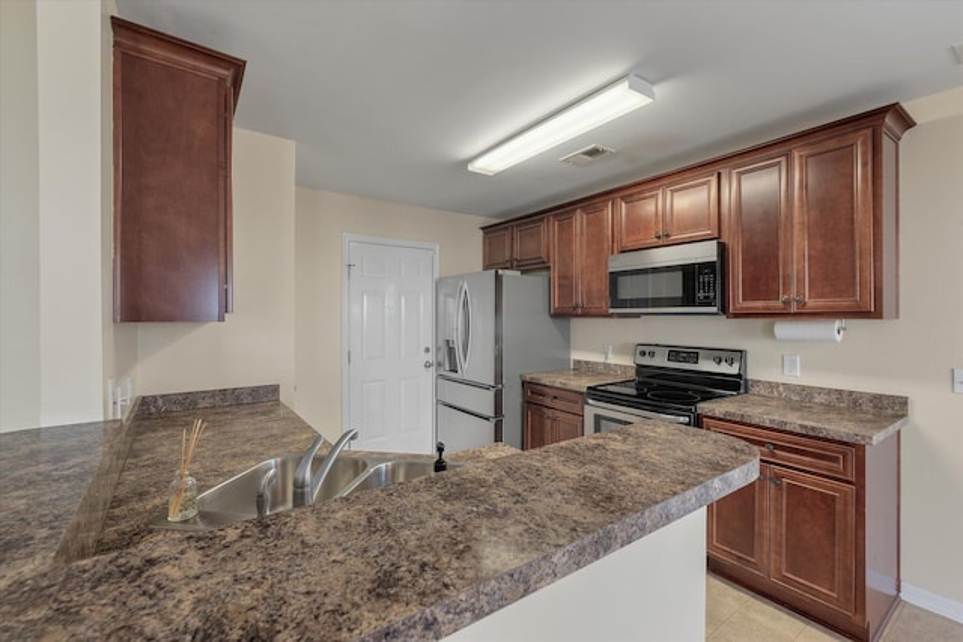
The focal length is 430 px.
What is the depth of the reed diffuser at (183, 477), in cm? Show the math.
Endpoints: (194, 419), (185, 521)
Physical size: about 26.2 cm
Size in the image = sqrt((194 - 185)^2 + (521 - 419)^2) = 102 px
Depth = focal length * physical size / size in the image = 430 * 26.2 / 102 = 110.5 cm
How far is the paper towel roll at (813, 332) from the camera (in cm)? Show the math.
Endpoints: (772, 330), (845, 330)
Physical size: about 38.3 cm
Size in the image = 845 - 772 = 73 px
Depth = focal length * physical size / size in the image = 430 * 38.3 / 73 = 225.6 cm
